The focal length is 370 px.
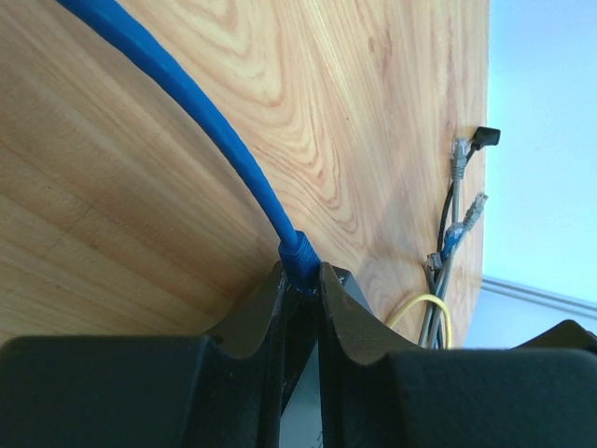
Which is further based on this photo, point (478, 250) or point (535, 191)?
point (478, 250)

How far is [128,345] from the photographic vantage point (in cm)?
3.4

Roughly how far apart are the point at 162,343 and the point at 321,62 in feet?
0.462

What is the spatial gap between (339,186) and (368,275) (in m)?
0.085

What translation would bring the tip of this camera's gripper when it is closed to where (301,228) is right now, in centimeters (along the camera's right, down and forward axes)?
(0.0, -2.0, 1.4)

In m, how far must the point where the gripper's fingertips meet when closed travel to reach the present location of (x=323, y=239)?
0.036

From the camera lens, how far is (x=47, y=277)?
8.0 cm

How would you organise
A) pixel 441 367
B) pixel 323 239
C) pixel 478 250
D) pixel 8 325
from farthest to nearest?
pixel 478 250 > pixel 323 239 > pixel 8 325 > pixel 441 367

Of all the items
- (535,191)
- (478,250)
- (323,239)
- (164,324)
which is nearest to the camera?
(164,324)

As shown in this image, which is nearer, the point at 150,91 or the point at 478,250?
the point at 150,91

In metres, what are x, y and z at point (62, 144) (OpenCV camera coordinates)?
(-0.052, -0.018, 0.077)

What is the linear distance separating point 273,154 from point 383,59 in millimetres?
103

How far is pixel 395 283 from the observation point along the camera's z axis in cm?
29.8

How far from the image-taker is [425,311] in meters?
0.416

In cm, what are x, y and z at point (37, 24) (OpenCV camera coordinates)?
(-5.1, -3.9, 6.9)

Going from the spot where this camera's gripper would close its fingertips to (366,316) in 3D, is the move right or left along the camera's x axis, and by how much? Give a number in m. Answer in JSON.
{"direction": "right", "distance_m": 0.017}

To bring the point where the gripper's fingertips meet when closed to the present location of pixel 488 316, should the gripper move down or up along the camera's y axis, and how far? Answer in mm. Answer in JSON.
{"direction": "down", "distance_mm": 203}

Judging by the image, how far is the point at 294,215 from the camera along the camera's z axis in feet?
0.510

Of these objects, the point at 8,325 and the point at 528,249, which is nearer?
the point at 8,325

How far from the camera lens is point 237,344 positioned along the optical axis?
73mm

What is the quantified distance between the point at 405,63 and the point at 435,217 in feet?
0.597

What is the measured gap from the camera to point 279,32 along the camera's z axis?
12.5 centimetres

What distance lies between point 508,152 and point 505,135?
36mm

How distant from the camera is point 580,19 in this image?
1.169ft

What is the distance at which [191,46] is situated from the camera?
9.8 cm

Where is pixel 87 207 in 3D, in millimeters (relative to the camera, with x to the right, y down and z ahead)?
(-50, -4, 84)

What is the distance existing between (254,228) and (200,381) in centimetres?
10.1
